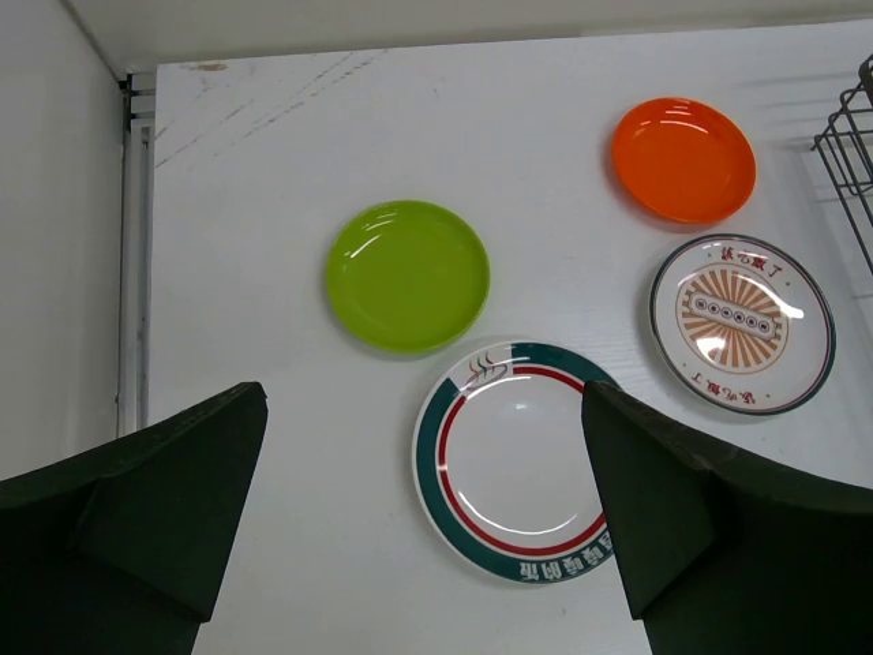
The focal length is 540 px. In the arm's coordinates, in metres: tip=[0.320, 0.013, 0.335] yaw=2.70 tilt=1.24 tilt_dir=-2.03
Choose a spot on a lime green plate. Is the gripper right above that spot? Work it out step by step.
Lime green plate: pixel (407, 273)
Where the gripper would land: (413, 482)
Offset right in the image ≈ -0.010 m
Offset up in the image ≈ 0.191 m
Image right, in the arm's axes = (cos(yaw), sin(yaw)) = (cos(2.70), sin(2.70)) = (-0.904, 0.427)
Image up, in the arm's axes = (-sin(yaw), cos(yaw)) = (-0.427, -0.904)
Move = offset right × image right + offset up × image up = -0.010 × (-0.904, 0.427) + 0.191 × (-0.427, -0.904) = (-0.073, -0.177) m
New position = tip + move = (0.320, 0.013) + (-0.073, -0.177) = (0.247, -0.164) m
Distance to move = √((-0.073)² + (-0.177)²) = 0.191 m
Lined up (within 0.02 m)? 0.191 ≥ 0.02, so no
